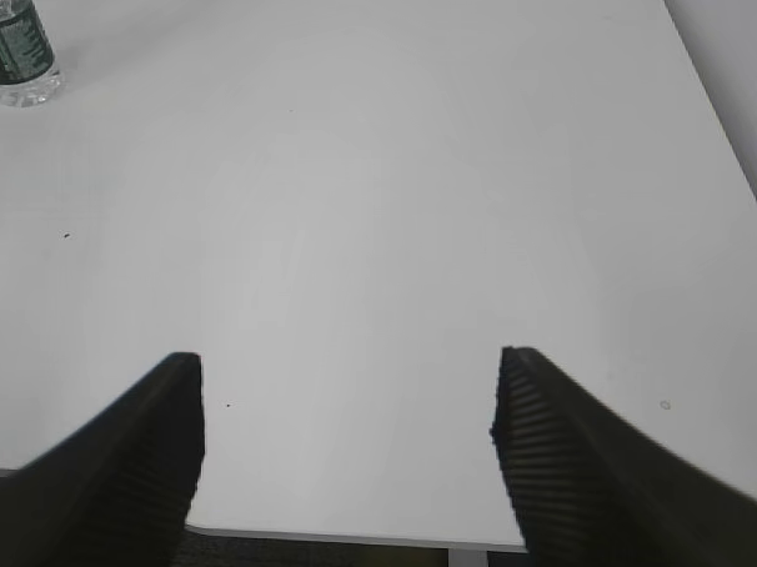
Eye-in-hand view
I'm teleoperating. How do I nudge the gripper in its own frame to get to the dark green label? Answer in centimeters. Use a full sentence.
Relative to the jaws and in their own frame, the dark green label is 24.2 cm left, 3.0 cm up and 37.7 cm forward.
